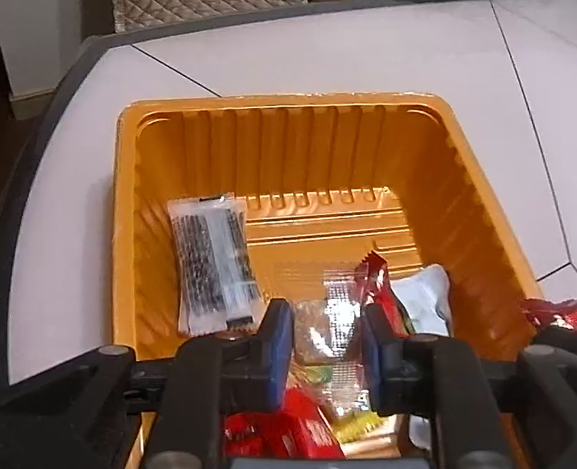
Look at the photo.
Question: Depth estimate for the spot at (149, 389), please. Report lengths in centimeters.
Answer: 9.7

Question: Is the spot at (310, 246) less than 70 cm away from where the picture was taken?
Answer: Yes

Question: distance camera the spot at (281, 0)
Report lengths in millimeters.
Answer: 1118

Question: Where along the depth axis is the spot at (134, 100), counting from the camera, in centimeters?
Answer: 41.0

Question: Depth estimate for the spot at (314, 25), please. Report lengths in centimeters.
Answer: 50.0

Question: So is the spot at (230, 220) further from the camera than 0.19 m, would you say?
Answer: Yes

